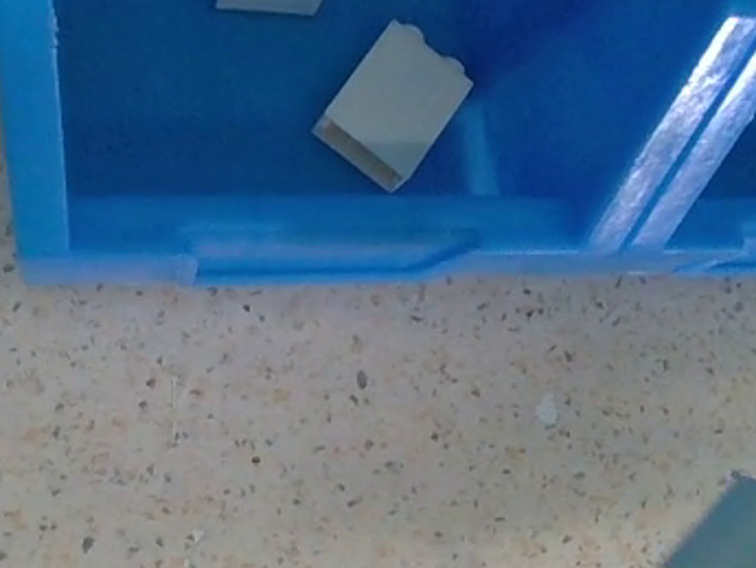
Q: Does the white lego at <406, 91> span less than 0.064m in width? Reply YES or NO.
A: YES
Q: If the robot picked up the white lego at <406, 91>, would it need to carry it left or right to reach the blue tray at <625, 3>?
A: right
